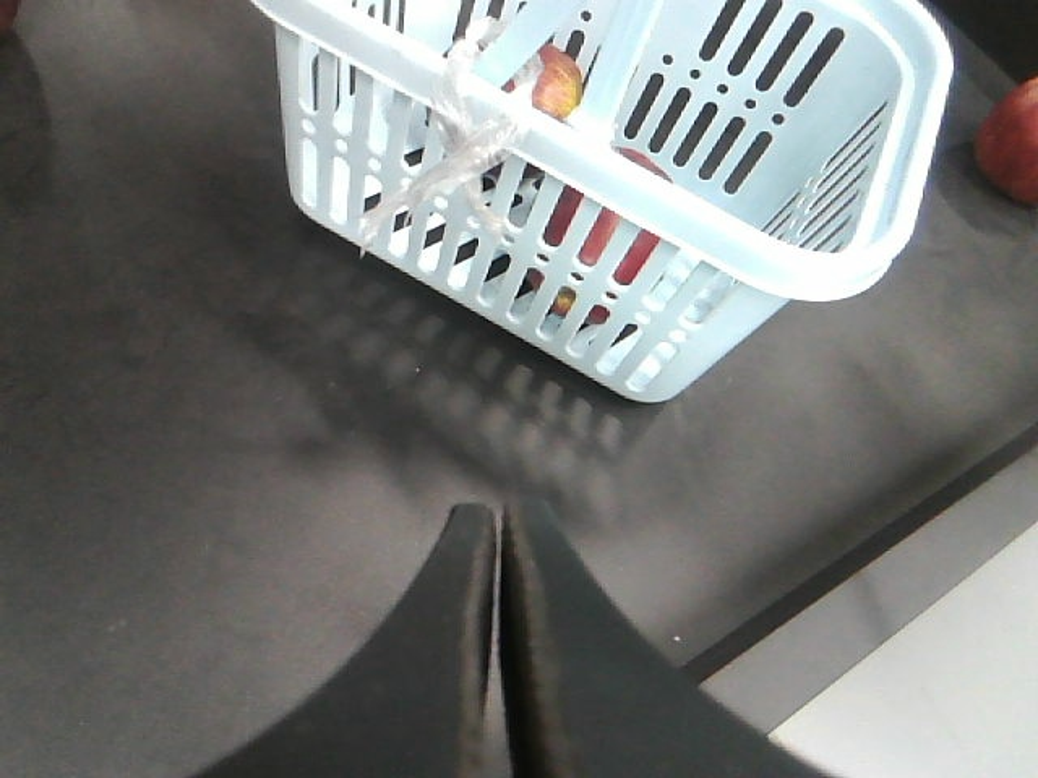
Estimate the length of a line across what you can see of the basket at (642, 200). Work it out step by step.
Physical size ≈ 26.2 cm
Endpoints: (297, 200), (918, 200)
Size in pixels = 918 - 297 = 621 px
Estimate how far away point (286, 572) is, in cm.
31.9
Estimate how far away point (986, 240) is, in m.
0.53
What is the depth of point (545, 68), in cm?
40.9
